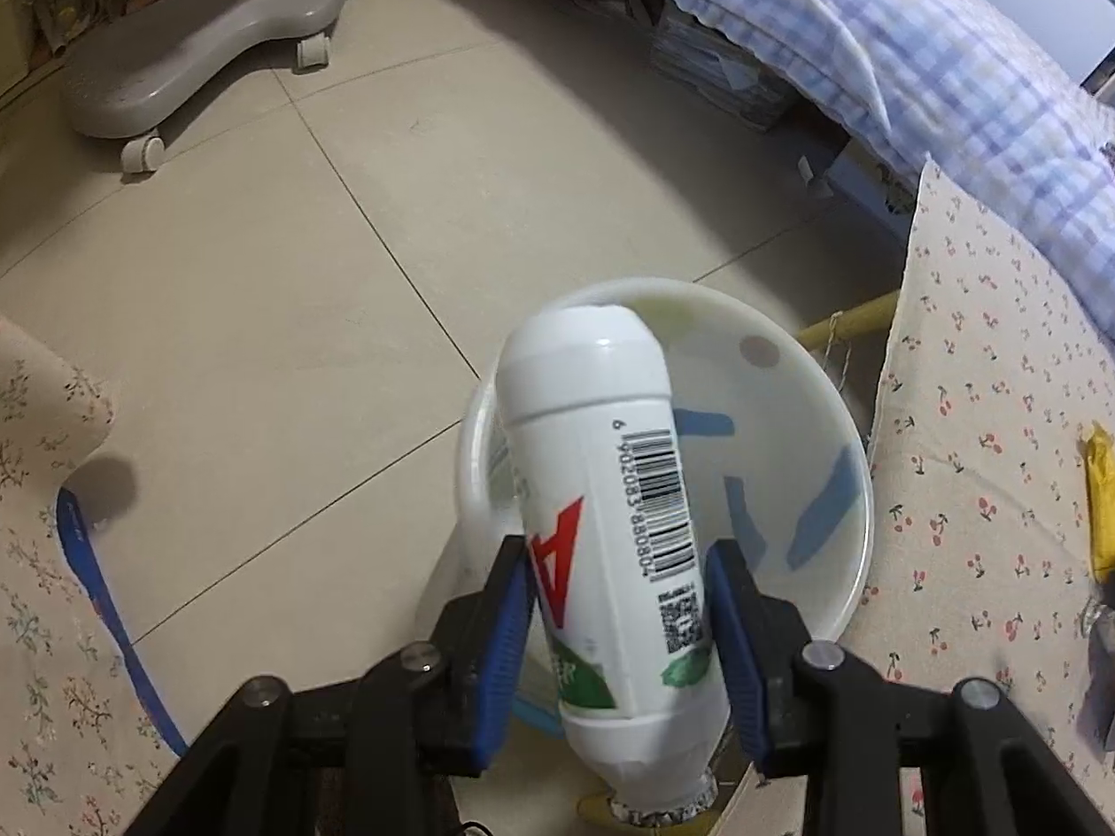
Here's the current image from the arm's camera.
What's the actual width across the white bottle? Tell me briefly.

The white bottle has a width of 3 centimetres.

